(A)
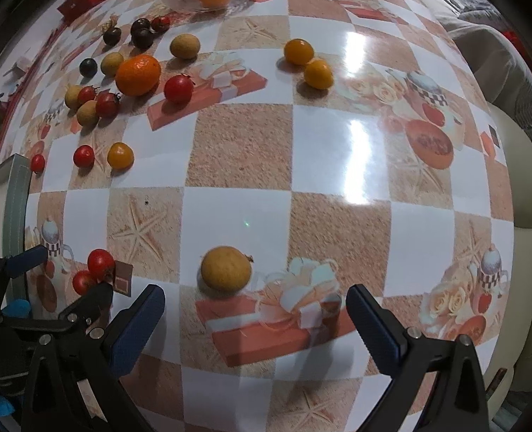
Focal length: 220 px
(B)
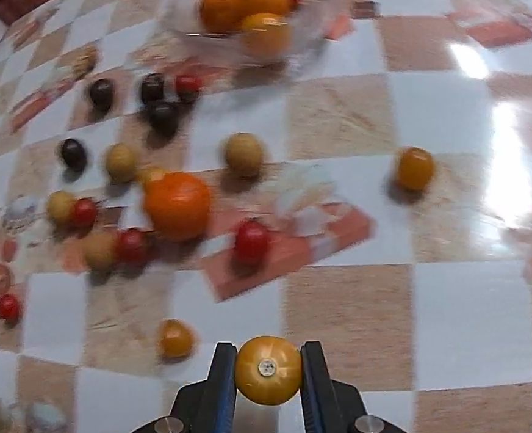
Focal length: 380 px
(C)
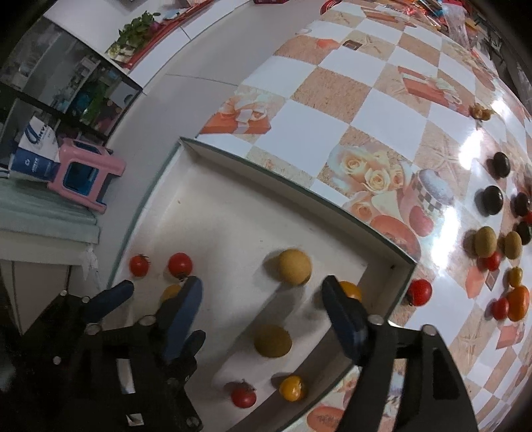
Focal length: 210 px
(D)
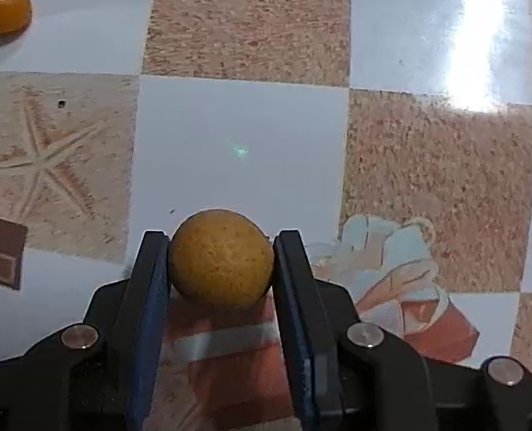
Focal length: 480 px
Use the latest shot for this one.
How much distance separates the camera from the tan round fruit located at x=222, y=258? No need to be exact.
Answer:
The photo places the tan round fruit located at x=222, y=258 at a depth of 11 centimeters.
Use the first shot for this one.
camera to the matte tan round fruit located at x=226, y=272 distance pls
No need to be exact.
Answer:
The distance from the camera to the matte tan round fruit located at x=226, y=272 is 10 centimeters.
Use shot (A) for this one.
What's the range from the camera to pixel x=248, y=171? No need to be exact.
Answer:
The camera is separated from pixel x=248, y=171 by 13 centimeters.
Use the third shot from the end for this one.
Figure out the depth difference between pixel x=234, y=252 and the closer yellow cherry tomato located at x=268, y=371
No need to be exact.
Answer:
Seen from the camera, pixel x=234, y=252 lies further off than the yellow cherry tomato located at x=268, y=371 by about 9 centimeters.
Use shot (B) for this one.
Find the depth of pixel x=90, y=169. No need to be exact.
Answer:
Pixel x=90, y=169 is at a depth of 27 centimeters.
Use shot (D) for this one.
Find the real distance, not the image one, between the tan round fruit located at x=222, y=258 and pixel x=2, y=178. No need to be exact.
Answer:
Going straight from the tan round fruit located at x=222, y=258 to pixel x=2, y=178 covers 10 centimeters.
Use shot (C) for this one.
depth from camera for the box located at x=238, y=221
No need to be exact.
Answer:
From the lens, the box located at x=238, y=221 is about 17 centimeters away.
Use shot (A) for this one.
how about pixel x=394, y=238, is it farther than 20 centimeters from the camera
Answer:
no
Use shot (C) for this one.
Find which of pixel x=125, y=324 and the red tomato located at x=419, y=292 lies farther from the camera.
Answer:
When pixel x=125, y=324 and the red tomato located at x=419, y=292 are compared by camera distance, the farther is pixel x=125, y=324.
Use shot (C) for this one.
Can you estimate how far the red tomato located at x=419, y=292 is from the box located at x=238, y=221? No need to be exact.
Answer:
The actual distance between the box located at x=238, y=221 and the red tomato located at x=419, y=292 is close to 15 centimeters.
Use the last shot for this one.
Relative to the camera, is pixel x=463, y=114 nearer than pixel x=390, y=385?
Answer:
no
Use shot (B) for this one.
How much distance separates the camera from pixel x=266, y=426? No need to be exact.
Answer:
The depth of pixel x=266, y=426 is 16 centimeters.
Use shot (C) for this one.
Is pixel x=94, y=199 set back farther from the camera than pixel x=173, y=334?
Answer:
yes
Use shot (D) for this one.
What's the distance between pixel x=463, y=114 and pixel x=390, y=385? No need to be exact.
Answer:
Straight-line distance, pixel x=463, y=114 to pixel x=390, y=385: 10 centimeters.
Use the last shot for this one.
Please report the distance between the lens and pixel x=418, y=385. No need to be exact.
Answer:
The photo places pixel x=418, y=385 at a depth of 7 centimeters.
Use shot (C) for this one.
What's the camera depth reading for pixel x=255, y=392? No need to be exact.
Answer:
The range from the camera to pixel x=255, y=392 is 13 centimeters.
